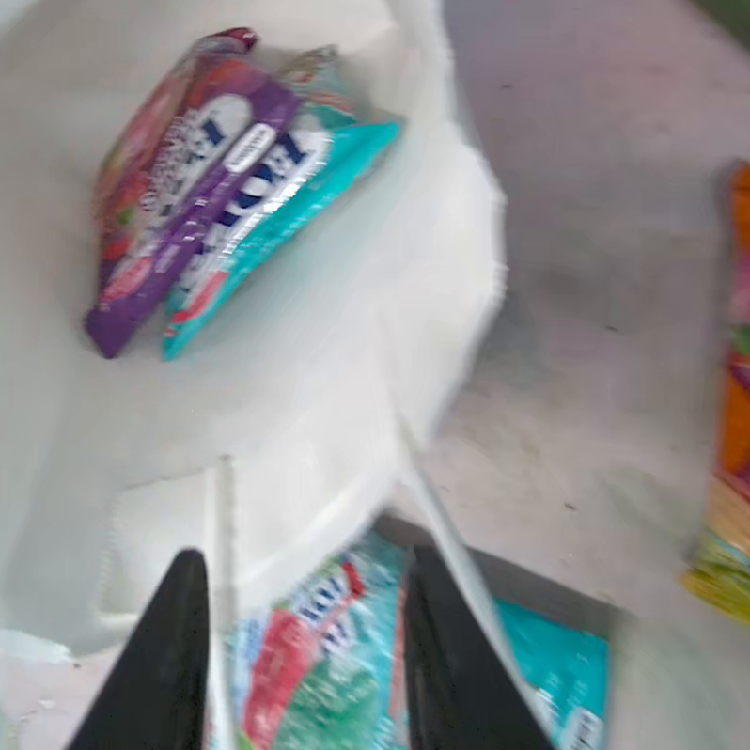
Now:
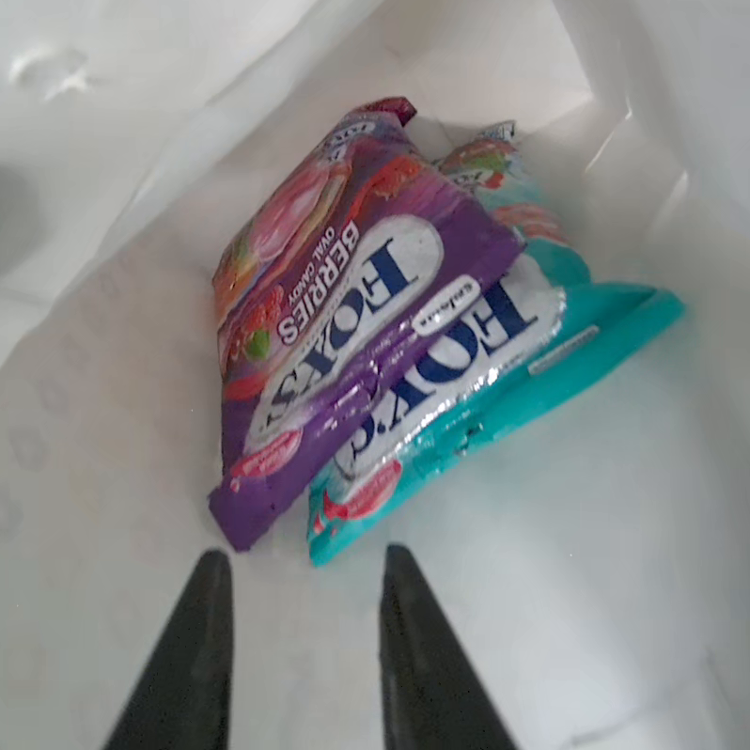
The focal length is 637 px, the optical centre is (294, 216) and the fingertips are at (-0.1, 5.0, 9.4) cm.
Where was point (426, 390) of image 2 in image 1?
[239, 214]
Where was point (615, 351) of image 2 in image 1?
[361, 161]
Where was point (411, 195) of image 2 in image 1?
[233, 81]
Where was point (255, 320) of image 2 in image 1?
[123, 199]
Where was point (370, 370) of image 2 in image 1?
[200, 204]
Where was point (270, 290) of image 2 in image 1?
[134, 175]
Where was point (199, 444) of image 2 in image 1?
[78, 293]
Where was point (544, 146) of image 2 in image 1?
[355, 60]
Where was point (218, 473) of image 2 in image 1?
[92, 302]
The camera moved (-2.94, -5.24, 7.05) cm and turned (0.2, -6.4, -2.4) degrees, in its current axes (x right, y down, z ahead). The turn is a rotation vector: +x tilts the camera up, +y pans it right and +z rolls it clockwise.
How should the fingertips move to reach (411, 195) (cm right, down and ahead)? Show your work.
Match in image 1: (233, 81)
Lens distortion: small, but non-square pixels can throw off triangulation
Estimated depth ≈ 23.3 cm
Right of the camera = (x - centre x) * depth / focal length = (411 - 294) * 23.3 / 637 = 4.3 cm
Down from the camera = (y - centre y) * depth / focal length = (195 - 216) * 23.3 / 637 = -0.8 cm
From the fingertips = (right, down, depth) - fingertips = (4.3, -0.8, 23.3) - (-0.1, 5.0, 9.4) = (4.4, -5.8, 13.9) cm
Between the fingers? no
